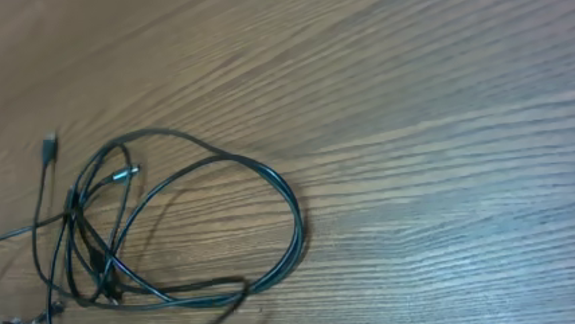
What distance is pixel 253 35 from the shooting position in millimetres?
417

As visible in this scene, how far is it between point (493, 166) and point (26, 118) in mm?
558

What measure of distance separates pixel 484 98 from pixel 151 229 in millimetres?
295

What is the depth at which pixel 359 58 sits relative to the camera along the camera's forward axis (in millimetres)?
356

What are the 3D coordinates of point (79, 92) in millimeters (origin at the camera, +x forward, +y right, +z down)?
(522, -256, -86)

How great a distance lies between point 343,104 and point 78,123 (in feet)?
1.084

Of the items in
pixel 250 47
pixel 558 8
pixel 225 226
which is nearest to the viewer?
pixel 558 8

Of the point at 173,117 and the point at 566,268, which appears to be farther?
the point at 173,117

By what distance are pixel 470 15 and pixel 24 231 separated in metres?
0.506

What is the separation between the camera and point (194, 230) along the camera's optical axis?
1.232 feet

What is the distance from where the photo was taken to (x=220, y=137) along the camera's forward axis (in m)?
0.395

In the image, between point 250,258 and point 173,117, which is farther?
point 173,117

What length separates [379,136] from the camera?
12.87 inches

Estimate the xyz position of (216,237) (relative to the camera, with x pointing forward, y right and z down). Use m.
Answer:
(0.363, -0.060, 0.064)

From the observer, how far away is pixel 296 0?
1.334ft

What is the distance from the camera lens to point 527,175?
276 mm

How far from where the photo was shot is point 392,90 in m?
0.334

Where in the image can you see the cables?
(96, 253)
